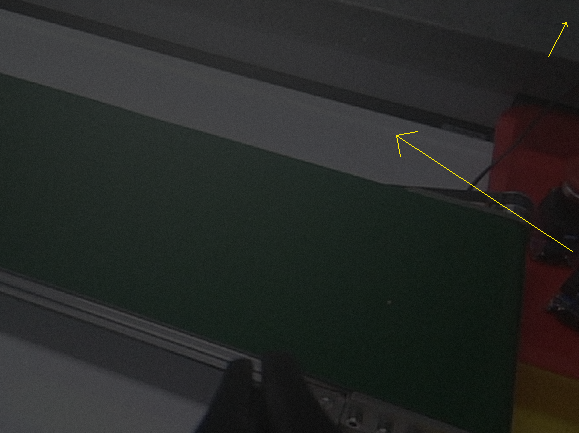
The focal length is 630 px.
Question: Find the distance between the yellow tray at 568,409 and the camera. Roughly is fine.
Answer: 0.38 m.

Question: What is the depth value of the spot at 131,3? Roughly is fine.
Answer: 0.58 m.

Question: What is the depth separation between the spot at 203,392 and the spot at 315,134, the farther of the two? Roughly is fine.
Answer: 0.17 m.

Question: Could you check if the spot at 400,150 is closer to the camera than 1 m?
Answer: Yes.

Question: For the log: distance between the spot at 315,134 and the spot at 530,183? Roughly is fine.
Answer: 0.18 m.

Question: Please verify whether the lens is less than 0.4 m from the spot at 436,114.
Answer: No.

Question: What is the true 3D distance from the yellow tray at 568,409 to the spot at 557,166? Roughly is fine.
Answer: 0.23 m.

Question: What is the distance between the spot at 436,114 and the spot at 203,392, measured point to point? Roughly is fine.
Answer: 0.33 m.

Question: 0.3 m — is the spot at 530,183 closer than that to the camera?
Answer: No.

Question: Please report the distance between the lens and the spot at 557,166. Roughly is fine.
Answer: 0.54 m.

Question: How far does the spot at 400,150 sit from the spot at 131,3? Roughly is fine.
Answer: 0.28 m.

